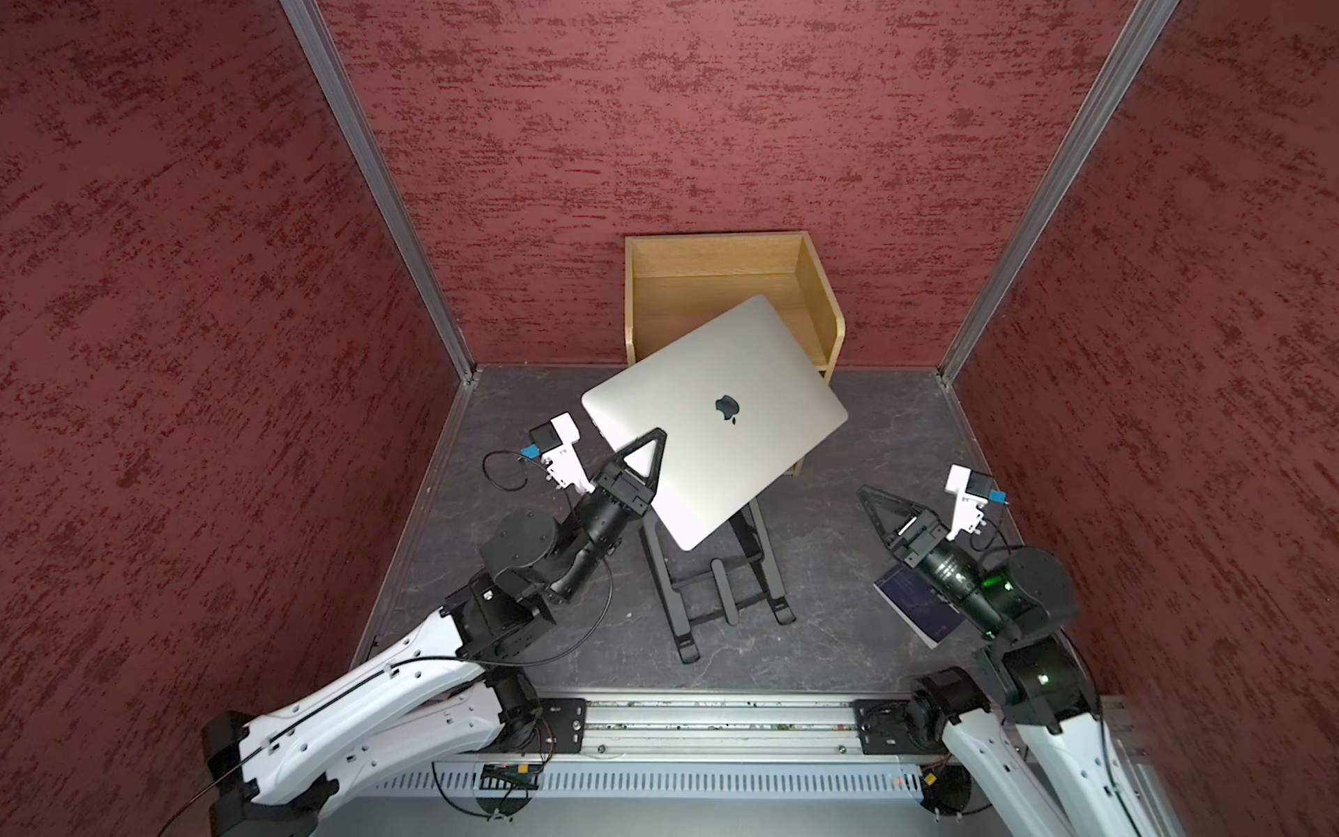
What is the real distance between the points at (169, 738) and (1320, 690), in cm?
124.3
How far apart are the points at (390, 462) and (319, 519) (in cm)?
20.1
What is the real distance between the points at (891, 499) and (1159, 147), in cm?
66.2
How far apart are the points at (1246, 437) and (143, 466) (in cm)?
124.2
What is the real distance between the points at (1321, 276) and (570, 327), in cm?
114.3
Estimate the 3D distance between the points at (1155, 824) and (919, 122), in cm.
108.1
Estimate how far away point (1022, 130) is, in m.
0.848
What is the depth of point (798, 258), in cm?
92.4
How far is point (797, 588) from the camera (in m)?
0.895
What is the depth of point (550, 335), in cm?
119.7
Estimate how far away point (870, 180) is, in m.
0.912
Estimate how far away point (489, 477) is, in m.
0.553
